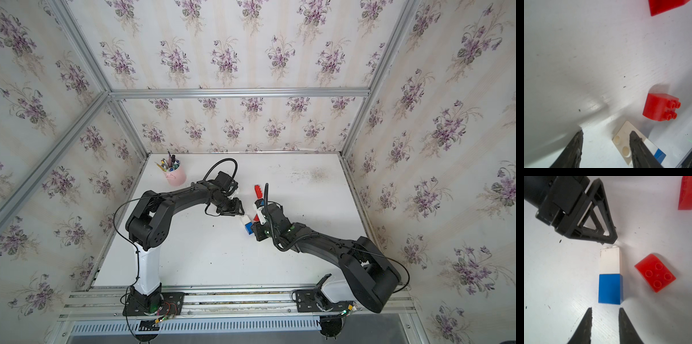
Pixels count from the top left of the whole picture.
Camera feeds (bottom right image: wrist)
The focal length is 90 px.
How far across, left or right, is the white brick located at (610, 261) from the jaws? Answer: 0.4 inches right
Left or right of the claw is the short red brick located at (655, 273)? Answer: right
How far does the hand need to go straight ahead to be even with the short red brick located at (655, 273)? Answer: 1.9 inches
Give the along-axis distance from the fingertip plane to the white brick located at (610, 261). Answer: 2.7 inches
